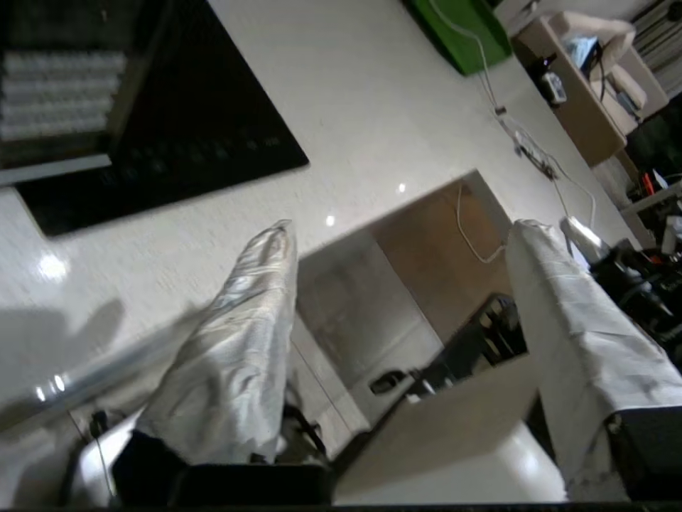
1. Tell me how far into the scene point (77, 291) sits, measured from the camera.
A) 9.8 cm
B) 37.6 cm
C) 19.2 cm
B) 37.6 cm
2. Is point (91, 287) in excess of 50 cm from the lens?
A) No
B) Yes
A) No
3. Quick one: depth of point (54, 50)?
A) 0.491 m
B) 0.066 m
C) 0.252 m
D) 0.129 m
C) 0.252 m
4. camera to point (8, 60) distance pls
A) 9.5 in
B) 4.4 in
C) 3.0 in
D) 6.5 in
A) 9.5 in
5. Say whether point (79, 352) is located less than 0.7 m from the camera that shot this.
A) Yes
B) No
A) Yes
